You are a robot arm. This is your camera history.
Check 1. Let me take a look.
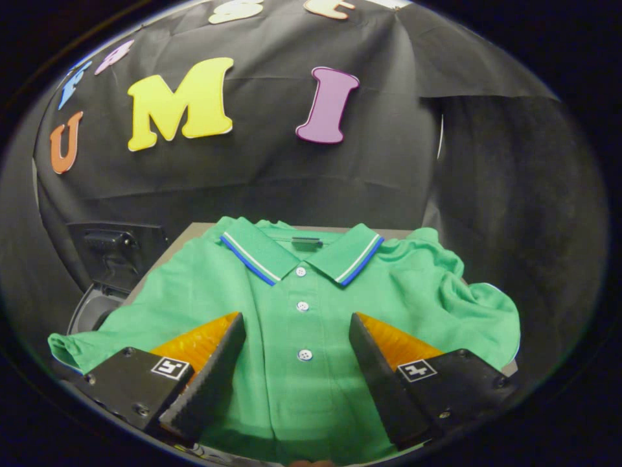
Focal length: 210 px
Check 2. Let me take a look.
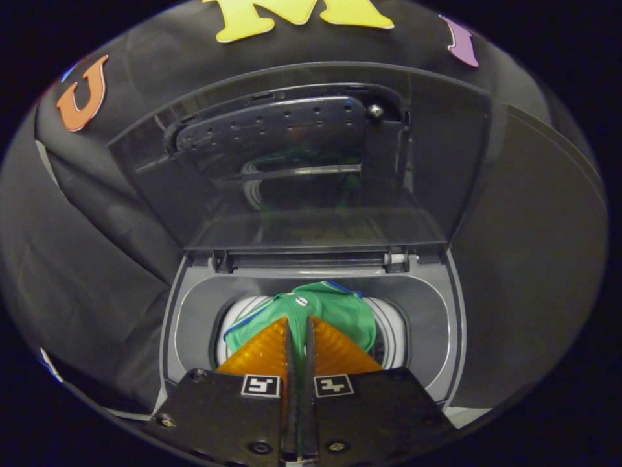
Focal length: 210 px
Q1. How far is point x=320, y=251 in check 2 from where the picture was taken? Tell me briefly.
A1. Approximately 24.0 cm.

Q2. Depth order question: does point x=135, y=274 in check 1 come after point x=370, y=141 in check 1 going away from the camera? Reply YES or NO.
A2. NO.

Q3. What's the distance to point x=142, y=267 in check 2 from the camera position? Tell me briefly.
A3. Estimated at 72.8 cm.

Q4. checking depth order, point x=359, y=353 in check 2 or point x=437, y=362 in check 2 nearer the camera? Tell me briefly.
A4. Point x=359, y=353 in check 2, it seems.

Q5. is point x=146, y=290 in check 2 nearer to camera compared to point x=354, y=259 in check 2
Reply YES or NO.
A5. NO.

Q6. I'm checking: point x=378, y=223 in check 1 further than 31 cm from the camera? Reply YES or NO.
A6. YES.

